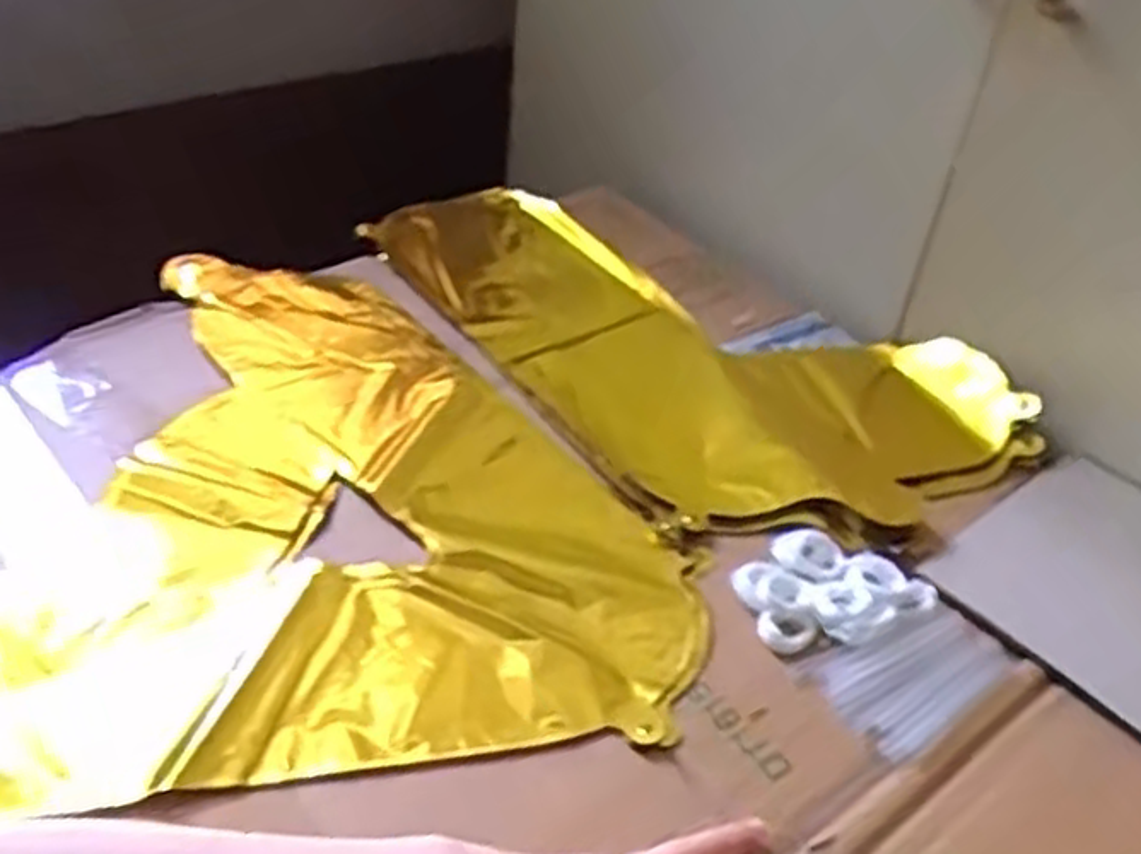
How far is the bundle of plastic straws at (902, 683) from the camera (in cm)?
50.7
